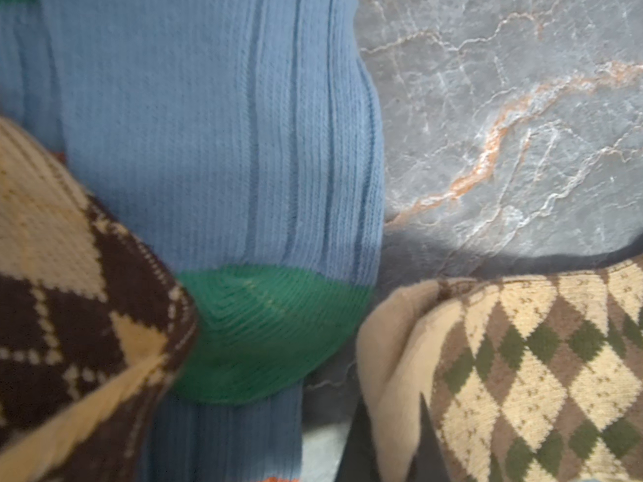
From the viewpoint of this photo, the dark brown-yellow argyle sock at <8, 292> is 9cm away.
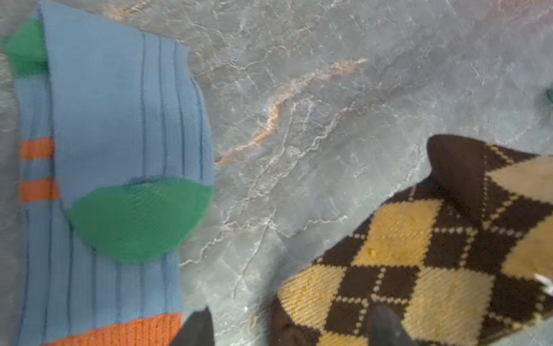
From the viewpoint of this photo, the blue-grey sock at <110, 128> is 18cm away.
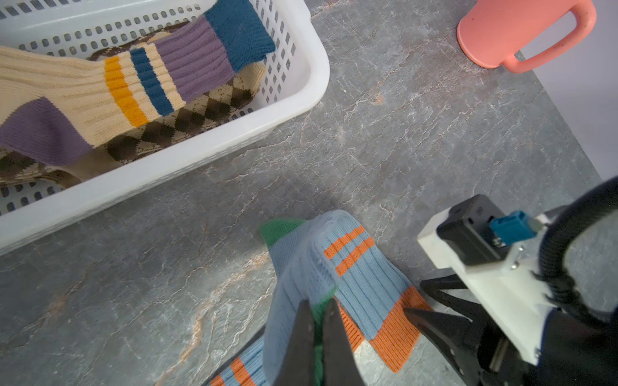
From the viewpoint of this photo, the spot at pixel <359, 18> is 32cm away.
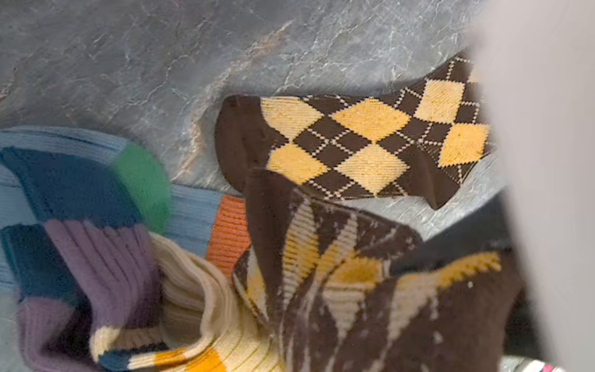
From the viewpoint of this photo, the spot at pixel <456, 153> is 38cm away.
